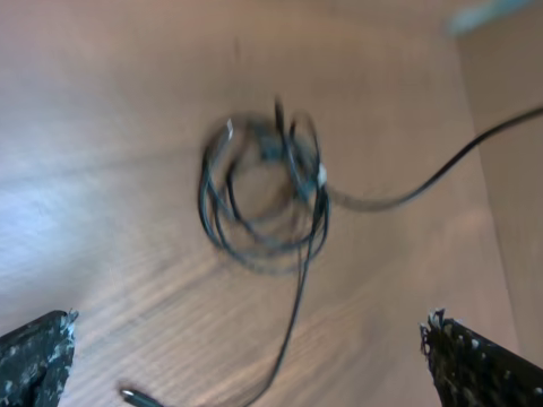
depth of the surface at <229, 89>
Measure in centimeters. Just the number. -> 36.9
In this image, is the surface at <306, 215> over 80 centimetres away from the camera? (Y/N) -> N
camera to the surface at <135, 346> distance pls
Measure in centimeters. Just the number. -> 28.0
